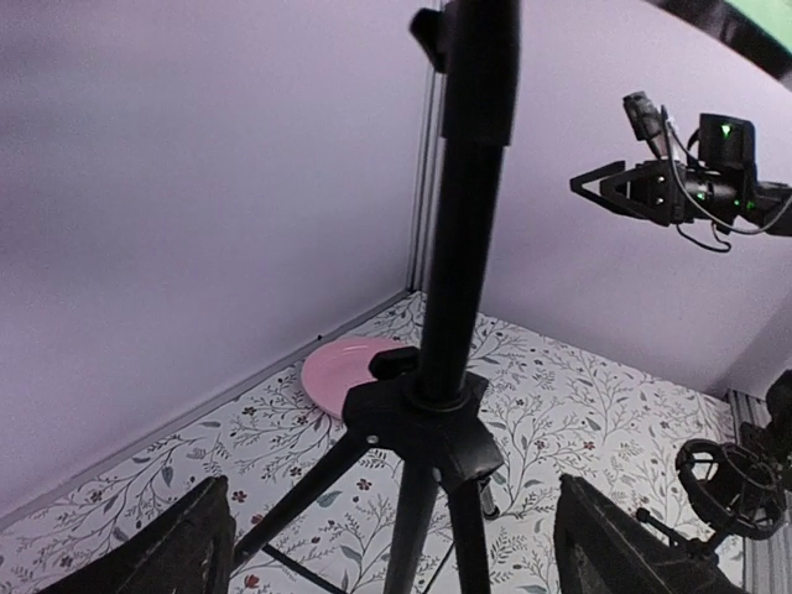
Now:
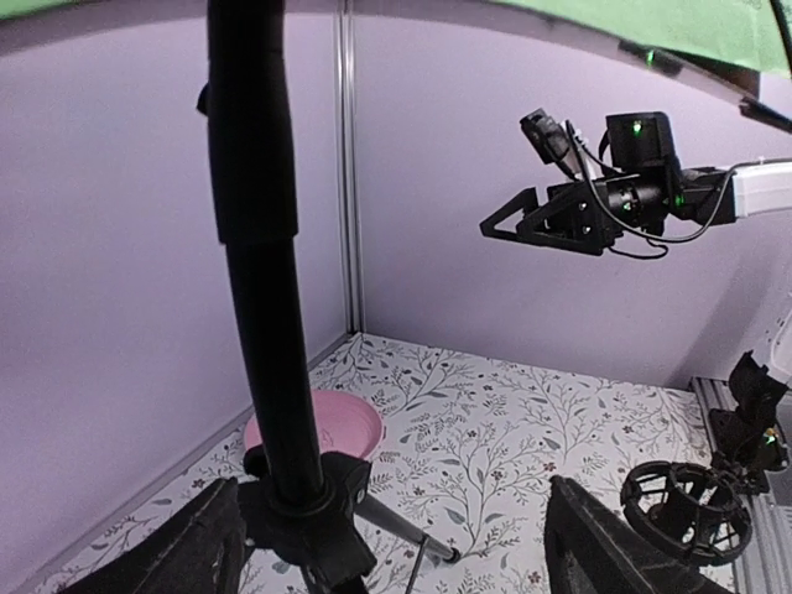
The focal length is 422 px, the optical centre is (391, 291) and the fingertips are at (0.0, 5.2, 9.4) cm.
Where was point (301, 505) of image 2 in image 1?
[441, 402]
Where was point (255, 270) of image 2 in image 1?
[474, 170]
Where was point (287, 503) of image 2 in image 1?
[428, 399]
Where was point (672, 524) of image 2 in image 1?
[719, 493]
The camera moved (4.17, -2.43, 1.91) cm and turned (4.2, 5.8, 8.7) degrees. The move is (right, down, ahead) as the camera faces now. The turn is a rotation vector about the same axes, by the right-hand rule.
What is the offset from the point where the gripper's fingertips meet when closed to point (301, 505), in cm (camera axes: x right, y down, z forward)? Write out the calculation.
Match in image 1: (441, 402)
Lens distortion: too large to triangulate
Depth by eye ≈ 13.5 cm
Right of the camera ≈ -3.2 cm
Down from the camera ≈ 7.6 cm
From the fingertips = (right, down, depth) − fingertips = (-3.2, 7.6, 13.5) − (0.0, 5.2, 9.4) = (-3.2, 2.4, 4.1) cm
Would closing now pinch that exact spot? no
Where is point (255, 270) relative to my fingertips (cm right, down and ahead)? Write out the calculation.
Match in image 1: (474, 170)
Lens distortion: small
Corrected for the turn = (474, 170) rotated by (-4.2, -5.8, -8.7) degrees = (413, 196)
Parallax in x = 413 − 255 = 158 px
Pixels from centre = 413 − 391 = 22 px
Depth = (focal length × move right − pixels from centre × move ahead) ÷ parallax = (422 × 4.17 − 22 × 1.91) ÷ 158 = (1759.74 − 42.02) ÷ 158 = 1717.72 ÷ 158 = 10.9 cm
Right of the camera = (x − centre x) × depth ÷ focal length = (255 − 391) × 10.9 ÷ 422 = -3.5 cm
Down from the camera = (y − centre y) × depth ÷ focal length = (270 − 291) × 10.9 ÷ 422 = -0.5 cm
From the fingertips = (right, down, depth) − fingertips = (-3.5, -0.5, 10.9) − (0.0, 5.2, 9.4) = (-3.5, -5.7, 1.5) cm
Would closing now pinch that exact spot? no
